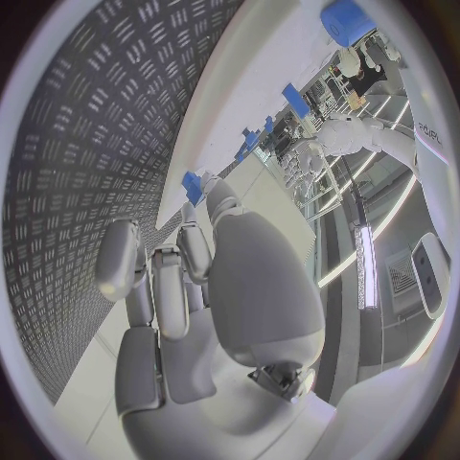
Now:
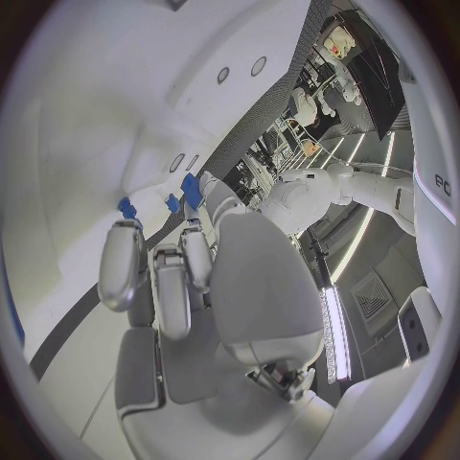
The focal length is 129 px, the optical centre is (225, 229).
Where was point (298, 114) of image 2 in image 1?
[341, 64]
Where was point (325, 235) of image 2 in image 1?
[368, 197]
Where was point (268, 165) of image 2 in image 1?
[316, 112]
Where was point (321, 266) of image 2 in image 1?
[359, 207]
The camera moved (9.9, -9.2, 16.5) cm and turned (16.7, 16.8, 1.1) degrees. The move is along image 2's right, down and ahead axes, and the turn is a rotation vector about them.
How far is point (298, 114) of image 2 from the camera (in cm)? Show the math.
Match in image 1: (341, 64)
Lens distortion: too large to triangulate
Estimated depth ≈ 141.9 cm
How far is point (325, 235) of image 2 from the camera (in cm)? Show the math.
Match in image 1: (368, 197)
Lens distortion: too large to triangulate
Estimated depth ≈ 295.5 cm
